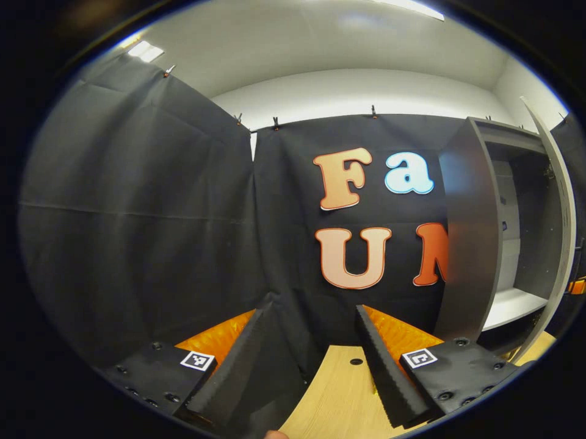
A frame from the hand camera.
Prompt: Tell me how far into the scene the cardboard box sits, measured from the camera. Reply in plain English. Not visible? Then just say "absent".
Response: absent

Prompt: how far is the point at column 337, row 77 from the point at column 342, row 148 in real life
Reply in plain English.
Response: As the crow flies, the point at column 342, row 148 to the point at column 337, row 77 is 1.41 m.

